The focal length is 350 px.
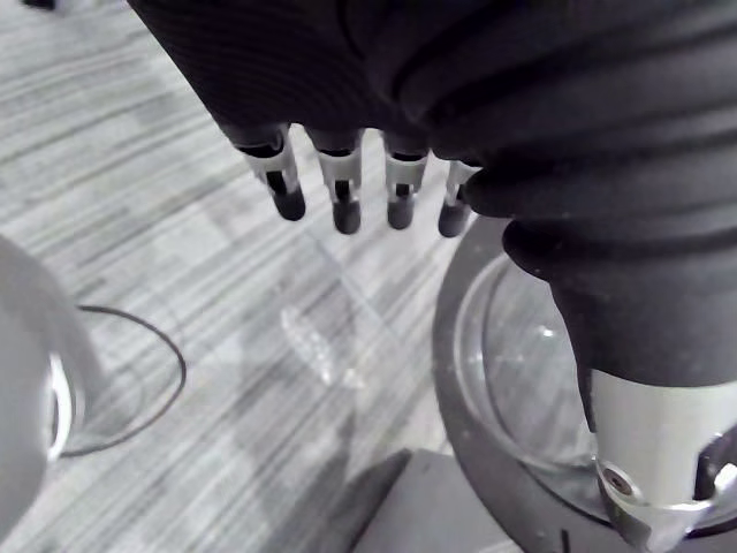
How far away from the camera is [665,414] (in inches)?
2.73

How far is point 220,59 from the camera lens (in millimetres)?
67

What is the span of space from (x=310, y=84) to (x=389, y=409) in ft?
2.32

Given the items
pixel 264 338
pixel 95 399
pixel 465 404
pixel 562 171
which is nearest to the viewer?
pixel 562 171

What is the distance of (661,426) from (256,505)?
63.3cm

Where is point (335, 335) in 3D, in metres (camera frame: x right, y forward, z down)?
(-0.084, 0.691, 0.097)

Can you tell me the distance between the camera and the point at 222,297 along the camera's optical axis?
0.60m

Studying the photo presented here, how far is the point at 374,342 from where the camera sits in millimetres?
731

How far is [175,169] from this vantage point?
0.61 meters

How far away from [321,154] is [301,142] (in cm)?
66.7

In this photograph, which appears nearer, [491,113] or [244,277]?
[491,113]

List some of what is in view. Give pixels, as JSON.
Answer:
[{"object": "door glass", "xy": [518, 380]}]

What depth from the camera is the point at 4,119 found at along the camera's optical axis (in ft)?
1.64

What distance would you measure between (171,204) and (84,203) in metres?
0.11

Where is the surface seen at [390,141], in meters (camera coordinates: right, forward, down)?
(0.005, 0.121, -0.050)

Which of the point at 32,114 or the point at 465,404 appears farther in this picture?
the point at 32,114

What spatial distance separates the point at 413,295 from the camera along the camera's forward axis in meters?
0.81

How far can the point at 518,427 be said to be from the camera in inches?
13.06
